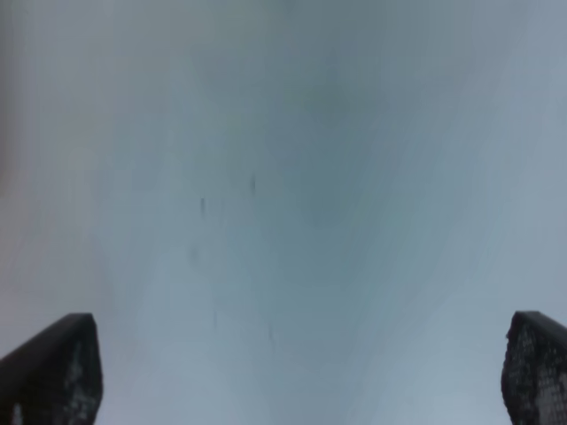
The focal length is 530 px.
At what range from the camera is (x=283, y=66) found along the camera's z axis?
31.0 centimetres

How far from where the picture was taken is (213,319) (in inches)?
13.14

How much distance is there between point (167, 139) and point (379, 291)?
15.7cm

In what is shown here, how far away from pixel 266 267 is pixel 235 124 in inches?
3.49

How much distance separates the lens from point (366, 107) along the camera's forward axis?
0.309 m

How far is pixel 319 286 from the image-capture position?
325mm

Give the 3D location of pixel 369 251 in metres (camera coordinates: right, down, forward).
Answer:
(0.053, 0.021, 0.320)

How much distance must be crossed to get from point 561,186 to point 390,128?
102 millimetres

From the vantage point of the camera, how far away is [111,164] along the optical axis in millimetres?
326

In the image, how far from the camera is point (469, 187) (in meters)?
0.310

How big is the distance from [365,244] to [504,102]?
112 millimetres

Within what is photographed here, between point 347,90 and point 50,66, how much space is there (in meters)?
0.177

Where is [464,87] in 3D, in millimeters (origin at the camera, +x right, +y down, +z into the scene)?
(103, -73, 303)

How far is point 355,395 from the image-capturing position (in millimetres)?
333

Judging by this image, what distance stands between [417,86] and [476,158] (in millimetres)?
53

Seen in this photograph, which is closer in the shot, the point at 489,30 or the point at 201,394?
the point at 489,30

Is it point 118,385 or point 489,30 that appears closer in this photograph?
point 489,30

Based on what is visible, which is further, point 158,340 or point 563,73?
point 158,340

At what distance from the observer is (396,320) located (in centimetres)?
32.4

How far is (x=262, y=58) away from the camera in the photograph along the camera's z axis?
1.018 ft

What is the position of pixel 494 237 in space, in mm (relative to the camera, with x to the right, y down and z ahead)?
(124, 13, 313)
